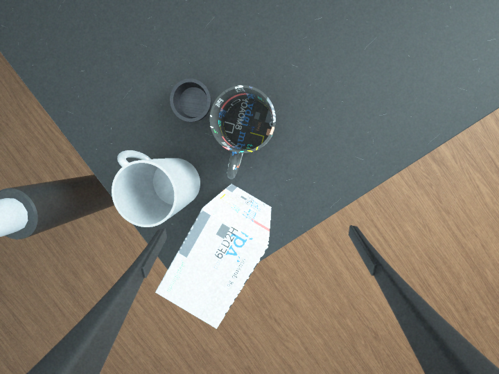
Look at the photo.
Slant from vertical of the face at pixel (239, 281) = 90°
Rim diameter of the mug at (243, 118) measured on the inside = 0.08m
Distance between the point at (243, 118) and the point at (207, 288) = 0.25m
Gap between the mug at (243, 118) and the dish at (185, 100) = 0.02m
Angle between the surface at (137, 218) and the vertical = 0°
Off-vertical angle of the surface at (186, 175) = 1°
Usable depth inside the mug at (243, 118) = 0.08m
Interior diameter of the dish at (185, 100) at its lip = 0.05m
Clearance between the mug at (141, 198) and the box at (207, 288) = 0.04m
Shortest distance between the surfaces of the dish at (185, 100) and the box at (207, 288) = 0.11m
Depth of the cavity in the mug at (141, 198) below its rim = 0.10m
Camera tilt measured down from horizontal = 80°
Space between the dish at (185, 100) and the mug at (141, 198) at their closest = 0.06m
